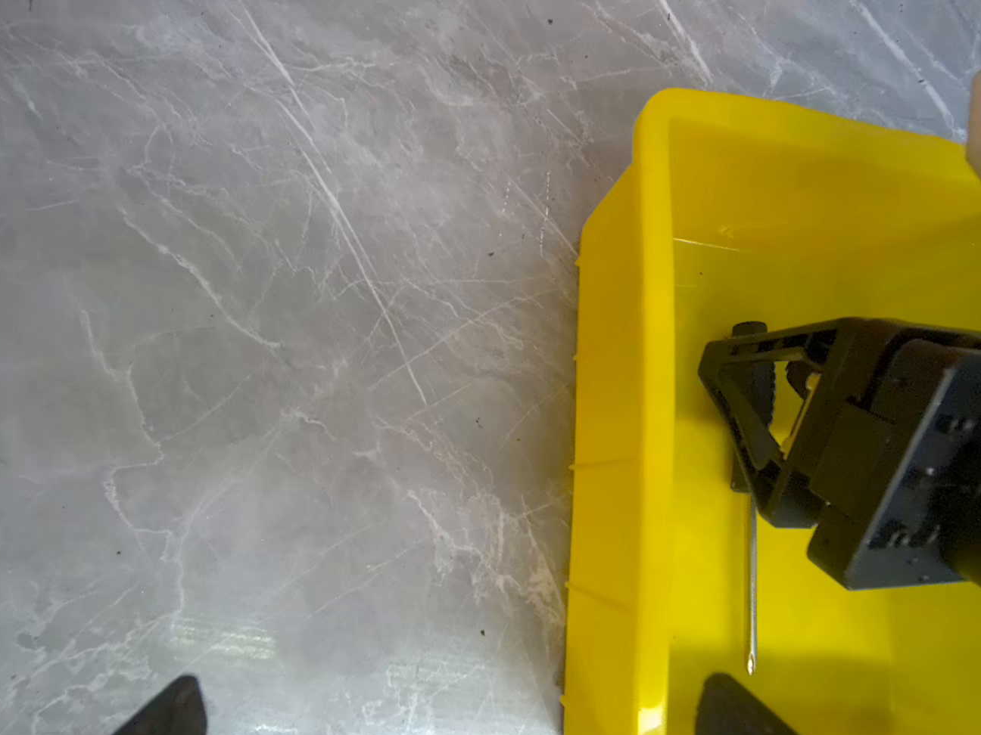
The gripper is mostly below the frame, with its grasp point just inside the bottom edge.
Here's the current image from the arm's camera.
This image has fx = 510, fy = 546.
the bin @ [778, 213] left-right relation to gripper = Right.
the bin @ [778, 213] axial distance ahead of gripper = 16.9 centimetres.
